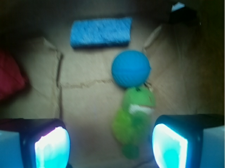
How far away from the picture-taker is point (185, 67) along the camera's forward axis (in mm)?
139

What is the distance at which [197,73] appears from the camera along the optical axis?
13.3cm

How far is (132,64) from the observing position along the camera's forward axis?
10.5 cm

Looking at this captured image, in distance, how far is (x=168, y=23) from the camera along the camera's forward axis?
0.448 feet

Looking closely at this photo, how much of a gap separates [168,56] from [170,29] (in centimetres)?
3.3

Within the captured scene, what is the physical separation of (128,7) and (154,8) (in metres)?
0.032

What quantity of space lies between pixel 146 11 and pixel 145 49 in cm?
4.7

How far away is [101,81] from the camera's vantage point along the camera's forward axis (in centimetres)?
13.9

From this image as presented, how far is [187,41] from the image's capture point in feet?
0.432

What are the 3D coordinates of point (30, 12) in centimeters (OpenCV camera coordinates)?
(-8.2, -7.9, 11.5)

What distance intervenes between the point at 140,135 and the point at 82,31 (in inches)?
4.68

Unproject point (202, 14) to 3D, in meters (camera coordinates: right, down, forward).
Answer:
(0.082, -0.062, 0.089)

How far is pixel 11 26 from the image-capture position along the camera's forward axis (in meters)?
0.119

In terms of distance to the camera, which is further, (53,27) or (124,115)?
(53,27)

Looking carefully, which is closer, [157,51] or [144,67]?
[144,67]

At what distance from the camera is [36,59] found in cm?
13.0

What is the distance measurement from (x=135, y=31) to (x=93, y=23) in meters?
0.051

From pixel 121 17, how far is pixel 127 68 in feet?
0.237

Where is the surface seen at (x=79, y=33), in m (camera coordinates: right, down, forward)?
(-0.028, -0.055, 0.119)

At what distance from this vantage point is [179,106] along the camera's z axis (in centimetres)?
14.1
